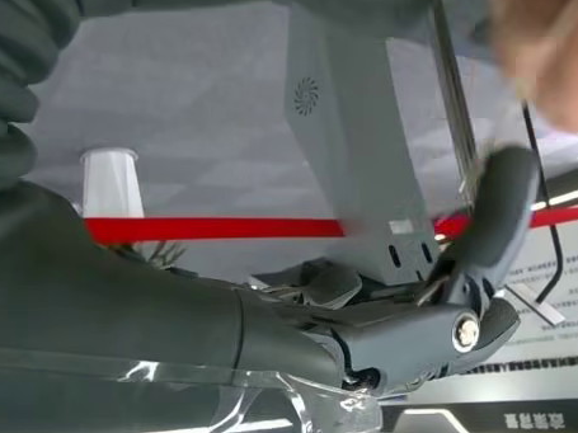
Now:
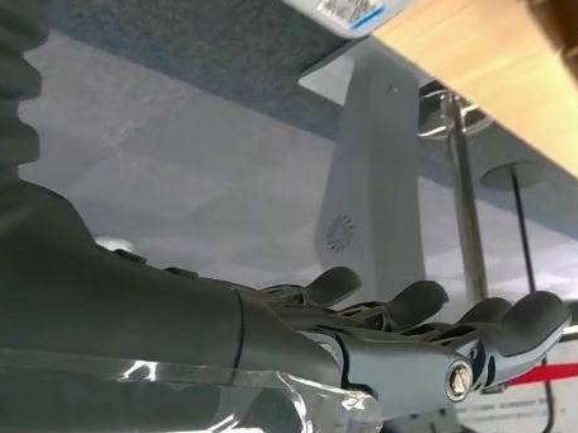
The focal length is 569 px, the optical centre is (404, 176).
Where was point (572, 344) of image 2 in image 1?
out of view
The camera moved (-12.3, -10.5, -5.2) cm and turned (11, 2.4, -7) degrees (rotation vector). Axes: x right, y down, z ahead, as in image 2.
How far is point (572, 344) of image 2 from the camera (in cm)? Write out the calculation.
Same point in image 1: out of view, so can't triangulate
Estimated depth ≈ 620.9 cm
